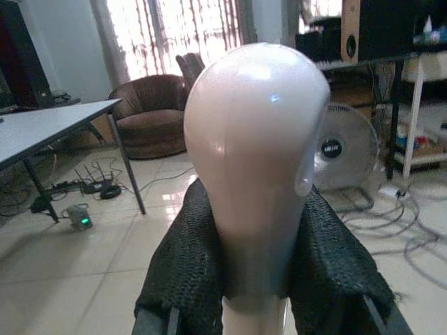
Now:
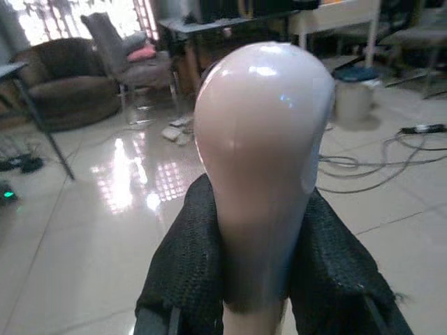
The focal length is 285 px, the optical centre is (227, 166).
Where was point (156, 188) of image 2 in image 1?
hidden
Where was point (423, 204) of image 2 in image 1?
out of view
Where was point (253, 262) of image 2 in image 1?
on the gripper
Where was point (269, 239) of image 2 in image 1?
on the gripper
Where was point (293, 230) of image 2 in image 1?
on the gripper
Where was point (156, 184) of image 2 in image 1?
hidden
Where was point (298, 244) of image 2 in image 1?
on the gripper
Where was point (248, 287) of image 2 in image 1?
on the gripper
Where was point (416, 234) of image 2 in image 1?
out of view
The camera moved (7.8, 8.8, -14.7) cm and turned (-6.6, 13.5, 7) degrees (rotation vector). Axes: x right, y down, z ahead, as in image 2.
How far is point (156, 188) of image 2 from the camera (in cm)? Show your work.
Match in image 1: hidden, so can't triangulate
Depth by eye ≈ 136.4 cm
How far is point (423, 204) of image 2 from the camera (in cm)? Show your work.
Match in image 1: out of view, so can't triangulate
Depth by eye ≈ 104.1 cm
